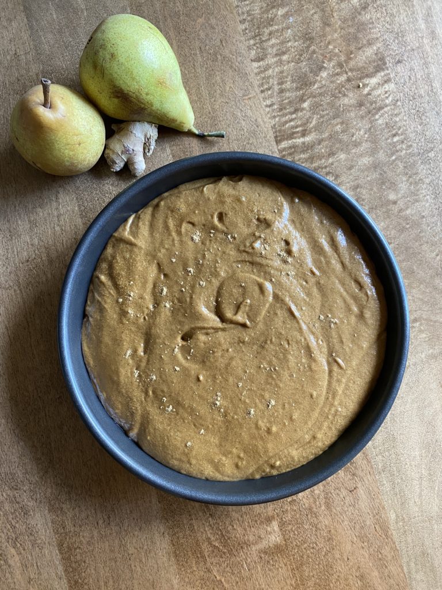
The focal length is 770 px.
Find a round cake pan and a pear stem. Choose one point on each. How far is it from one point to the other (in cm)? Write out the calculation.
Round cake pan: at (77, 314), depth ~ 51.5 cm
Pear stem: at (208, 133), depth ~ 53.6 cm
Offset across the image ~ 15.2 cm
Depth offset = 53.6 - 51.5 = 2.1 cm
Distance = sqrt(offset across the image**2 + depth offset**2) = sqrt(15.2**2 + 2.1**2) = 15.3 cm
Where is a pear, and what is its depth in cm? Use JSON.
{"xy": [136, 74], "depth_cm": 50.2}
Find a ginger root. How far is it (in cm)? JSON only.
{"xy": [130, 146], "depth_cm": 52.4}
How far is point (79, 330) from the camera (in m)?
0.517
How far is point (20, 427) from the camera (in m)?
0.533
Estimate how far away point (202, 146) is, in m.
0.543
